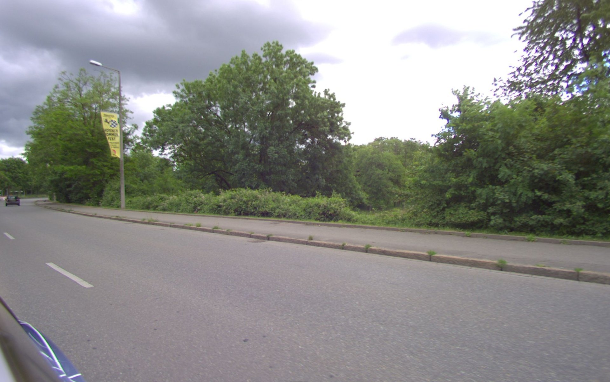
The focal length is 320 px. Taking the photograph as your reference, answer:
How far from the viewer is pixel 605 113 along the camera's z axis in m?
7.87

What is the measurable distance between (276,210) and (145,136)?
81.8 ft

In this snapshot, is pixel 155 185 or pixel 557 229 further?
pixel 155 185

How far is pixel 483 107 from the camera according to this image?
9.36 meters

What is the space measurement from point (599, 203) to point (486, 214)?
2692 millimetres

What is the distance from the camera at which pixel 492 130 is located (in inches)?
382

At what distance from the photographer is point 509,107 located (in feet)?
27.8

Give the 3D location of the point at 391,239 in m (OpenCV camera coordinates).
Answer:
(2.26, 1.21, 7.88)

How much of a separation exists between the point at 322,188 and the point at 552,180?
86.9 feet

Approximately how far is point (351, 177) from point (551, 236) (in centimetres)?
2596

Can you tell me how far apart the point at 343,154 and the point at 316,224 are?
23.8 m

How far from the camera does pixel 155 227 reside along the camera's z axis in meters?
13.7

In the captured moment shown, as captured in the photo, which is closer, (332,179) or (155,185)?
(332,179)

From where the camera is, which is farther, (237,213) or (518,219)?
(237,213)

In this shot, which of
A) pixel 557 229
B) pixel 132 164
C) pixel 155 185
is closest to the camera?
pixel 557 229

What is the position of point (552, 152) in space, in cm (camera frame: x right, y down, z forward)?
(642, -93, 806)

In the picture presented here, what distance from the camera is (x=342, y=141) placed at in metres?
25.7

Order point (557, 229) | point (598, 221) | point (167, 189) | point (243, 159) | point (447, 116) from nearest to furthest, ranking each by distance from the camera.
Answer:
1. point (598, 221)
2. point (557, 229)
3. point (447, 116)
4. point (243, 159)
5. point (167, 189)

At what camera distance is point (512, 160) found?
8.39 m

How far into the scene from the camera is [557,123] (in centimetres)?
819

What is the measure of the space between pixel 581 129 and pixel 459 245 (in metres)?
4.43

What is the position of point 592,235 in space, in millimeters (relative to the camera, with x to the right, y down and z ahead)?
(6453, 973, 7009)

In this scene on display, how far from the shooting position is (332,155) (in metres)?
30.2
